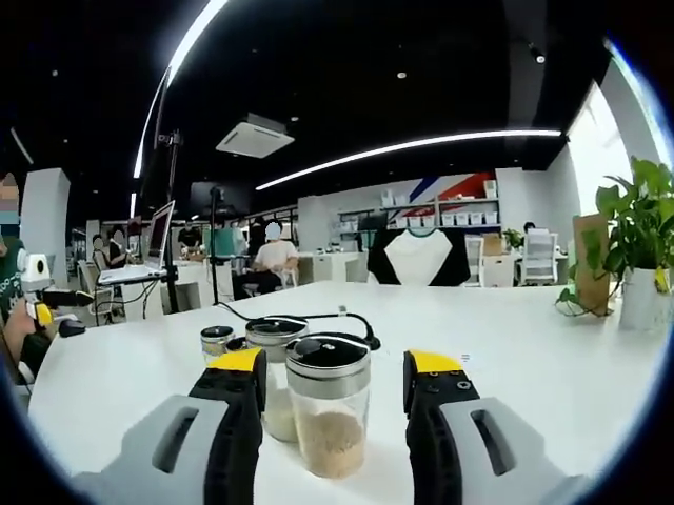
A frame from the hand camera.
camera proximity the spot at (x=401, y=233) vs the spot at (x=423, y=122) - The spot at (x=401, y=233).
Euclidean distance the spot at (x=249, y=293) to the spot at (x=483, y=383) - 236.9 cm.
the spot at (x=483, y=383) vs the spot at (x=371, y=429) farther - The spot at (x=483, y=383).
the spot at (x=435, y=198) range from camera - 468.5 cm.
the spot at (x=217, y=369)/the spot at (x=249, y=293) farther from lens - The spot at (x=249, y=293).
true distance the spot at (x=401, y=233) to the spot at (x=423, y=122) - 304.5 cm.
